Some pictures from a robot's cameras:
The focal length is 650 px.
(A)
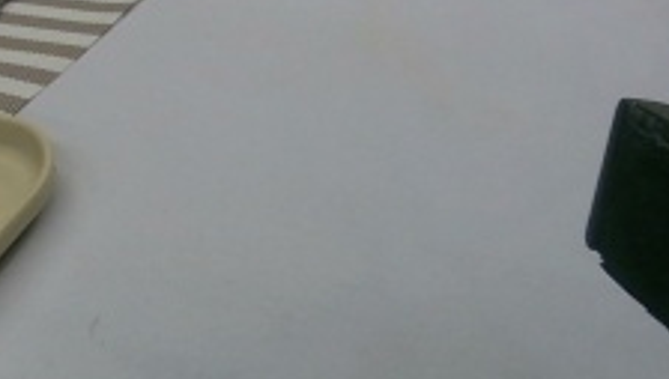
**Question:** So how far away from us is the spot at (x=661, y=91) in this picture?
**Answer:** 264 millimeters

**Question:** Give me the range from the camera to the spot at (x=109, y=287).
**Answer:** 181 millimeters

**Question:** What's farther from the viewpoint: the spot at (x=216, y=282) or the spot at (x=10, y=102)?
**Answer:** the spot at (x=10, y=102)

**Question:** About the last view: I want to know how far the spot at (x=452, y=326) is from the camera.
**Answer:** 176 millimeters

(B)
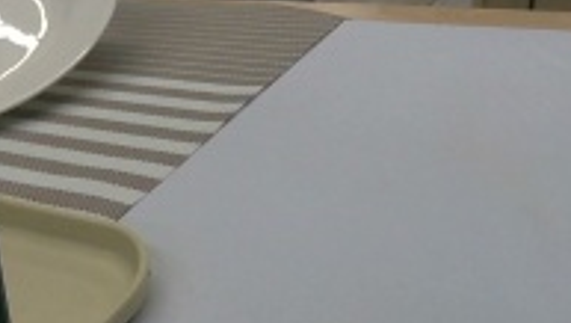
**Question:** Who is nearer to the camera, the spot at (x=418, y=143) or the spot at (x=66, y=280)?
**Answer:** the spot at (x=66, y=280)

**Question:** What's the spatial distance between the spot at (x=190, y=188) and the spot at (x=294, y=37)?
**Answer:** 192 millimeters

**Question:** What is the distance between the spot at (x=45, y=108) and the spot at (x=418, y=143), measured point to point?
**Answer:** 217 millimeters

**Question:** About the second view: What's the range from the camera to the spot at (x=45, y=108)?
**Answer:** 379 millimeters

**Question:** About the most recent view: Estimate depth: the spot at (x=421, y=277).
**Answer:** 218 millimeters

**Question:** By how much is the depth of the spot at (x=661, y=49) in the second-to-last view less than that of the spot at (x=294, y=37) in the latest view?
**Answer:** 157 millimeters

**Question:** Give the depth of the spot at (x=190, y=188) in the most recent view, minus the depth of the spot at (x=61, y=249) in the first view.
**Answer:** 94 millimeters

